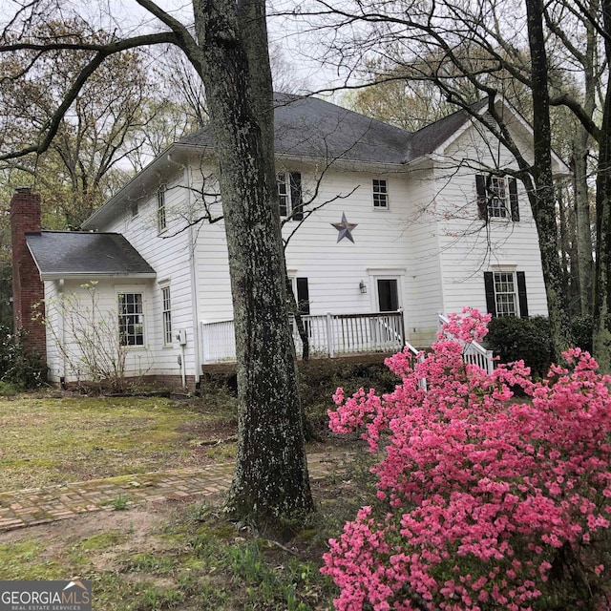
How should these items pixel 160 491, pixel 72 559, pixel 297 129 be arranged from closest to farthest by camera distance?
pixel 72 559 → pixel 160 491 → pixel 297 129

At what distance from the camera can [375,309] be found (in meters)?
16.0

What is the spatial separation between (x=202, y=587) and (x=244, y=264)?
2.18 m

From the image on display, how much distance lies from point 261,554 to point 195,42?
4.18 metres

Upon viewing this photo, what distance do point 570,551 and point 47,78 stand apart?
7720mm

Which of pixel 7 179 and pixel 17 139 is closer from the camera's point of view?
pixel 17 139

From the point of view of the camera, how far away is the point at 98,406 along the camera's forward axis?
1310 cm

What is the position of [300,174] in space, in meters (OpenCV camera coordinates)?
(-0.14, -3.40, 15.32)

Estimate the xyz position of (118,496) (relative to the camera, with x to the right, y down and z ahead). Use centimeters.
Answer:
(-165, 169, 524)

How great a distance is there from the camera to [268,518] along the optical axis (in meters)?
4.15

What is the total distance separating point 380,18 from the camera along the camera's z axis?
7.25 meters

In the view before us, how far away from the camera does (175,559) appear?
12.3 feet

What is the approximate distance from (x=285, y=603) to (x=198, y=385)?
1118 centimetres

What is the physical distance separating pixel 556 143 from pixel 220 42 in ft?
57.6

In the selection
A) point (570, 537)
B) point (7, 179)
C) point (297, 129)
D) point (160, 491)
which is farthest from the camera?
point (7, 179)

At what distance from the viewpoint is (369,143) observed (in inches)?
653

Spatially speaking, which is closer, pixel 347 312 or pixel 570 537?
pixel 570 537

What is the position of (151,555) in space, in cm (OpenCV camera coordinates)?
(-99, 161, 381)

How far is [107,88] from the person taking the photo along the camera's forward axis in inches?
843

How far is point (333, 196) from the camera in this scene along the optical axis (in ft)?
51.4

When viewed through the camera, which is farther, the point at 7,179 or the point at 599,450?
the point at 7,179

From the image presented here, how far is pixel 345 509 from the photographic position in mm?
4207

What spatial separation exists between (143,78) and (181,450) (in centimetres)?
1663
